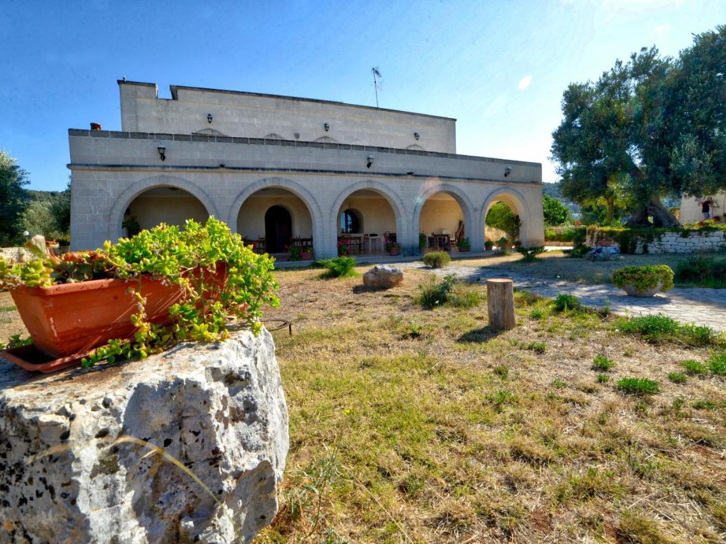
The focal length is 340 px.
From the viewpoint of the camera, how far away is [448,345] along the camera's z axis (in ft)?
14.2

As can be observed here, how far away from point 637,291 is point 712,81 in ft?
41.7

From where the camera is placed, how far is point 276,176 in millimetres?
12866

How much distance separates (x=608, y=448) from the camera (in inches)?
91.2

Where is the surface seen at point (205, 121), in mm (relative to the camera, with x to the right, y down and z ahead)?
(-7399, -7065, 15978)

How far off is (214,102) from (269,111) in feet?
8.32

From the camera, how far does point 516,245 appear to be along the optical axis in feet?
56.4

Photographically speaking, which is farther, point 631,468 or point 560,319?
point 560,319

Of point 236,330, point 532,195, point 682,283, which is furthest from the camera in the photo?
point 532,195

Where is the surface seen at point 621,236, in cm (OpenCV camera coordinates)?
(1085, -150, 1467)

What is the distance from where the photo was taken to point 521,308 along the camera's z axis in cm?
586

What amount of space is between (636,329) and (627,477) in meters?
3.08

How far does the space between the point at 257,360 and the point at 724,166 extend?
1826 cm

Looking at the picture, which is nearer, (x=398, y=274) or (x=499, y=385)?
(x=499, y=385)

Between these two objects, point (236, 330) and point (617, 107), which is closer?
point (236, 330)

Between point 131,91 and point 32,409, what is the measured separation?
1817 cm

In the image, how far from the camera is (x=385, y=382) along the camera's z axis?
10.9 feet

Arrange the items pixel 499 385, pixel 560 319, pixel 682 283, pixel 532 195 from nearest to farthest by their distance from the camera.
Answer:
1. pixel 499 385
2. pixel 560 319
3. pixel 682 283
4. pixel 532 195

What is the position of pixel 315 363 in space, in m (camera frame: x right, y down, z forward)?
(-0.53, 1.01, 3.77)

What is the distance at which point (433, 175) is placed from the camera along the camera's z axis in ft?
51.0

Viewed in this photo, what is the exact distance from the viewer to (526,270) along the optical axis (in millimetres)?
10374

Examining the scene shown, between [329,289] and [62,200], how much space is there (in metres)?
21.1

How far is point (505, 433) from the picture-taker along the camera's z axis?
2504 millimetres
